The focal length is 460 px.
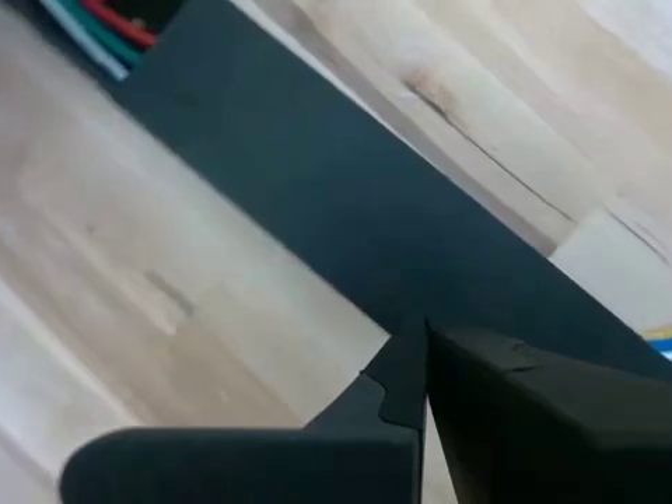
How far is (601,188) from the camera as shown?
0.177m

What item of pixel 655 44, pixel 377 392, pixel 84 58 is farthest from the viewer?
pixel 84 58

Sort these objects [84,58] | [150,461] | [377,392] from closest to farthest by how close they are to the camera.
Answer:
[150,461]
[377,392]
[84,58]

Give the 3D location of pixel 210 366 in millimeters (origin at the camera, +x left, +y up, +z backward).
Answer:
(55, -51, -208)

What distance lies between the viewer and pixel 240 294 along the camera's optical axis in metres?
0.205

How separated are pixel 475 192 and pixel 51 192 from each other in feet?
0.626

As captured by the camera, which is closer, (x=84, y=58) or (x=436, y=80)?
(x=436, y=80)

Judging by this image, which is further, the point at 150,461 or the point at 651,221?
the point at 651,221

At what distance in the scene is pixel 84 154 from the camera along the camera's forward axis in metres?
0.216

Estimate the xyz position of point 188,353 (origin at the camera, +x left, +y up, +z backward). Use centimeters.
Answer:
(6.6, -4.6, -21.0)

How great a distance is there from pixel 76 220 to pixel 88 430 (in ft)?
0.317

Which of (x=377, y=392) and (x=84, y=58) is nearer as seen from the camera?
(x=377, y=392)

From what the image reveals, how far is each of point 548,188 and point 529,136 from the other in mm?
23

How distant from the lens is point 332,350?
19.9cm

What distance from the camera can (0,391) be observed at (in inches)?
8.87

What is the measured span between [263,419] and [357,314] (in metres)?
0.064

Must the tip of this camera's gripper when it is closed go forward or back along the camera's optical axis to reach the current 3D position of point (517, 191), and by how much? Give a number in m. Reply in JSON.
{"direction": "forward", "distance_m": 0.076}

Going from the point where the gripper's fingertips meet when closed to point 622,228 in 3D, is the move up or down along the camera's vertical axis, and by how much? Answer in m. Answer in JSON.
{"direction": "up", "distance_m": 0.029}

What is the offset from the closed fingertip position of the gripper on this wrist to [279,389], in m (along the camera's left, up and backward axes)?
(0.046, -0.042, -0.096)

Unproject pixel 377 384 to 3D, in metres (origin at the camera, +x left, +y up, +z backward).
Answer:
(-0.007, -0.021, -0.070)

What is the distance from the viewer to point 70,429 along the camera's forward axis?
0.220 m

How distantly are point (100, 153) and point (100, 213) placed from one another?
0.027 metres

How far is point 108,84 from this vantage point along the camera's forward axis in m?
0.210

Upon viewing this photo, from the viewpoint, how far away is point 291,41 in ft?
0.648

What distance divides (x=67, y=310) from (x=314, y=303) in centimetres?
11.5

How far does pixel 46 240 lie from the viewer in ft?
0.721

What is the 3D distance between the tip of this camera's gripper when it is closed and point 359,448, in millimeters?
74
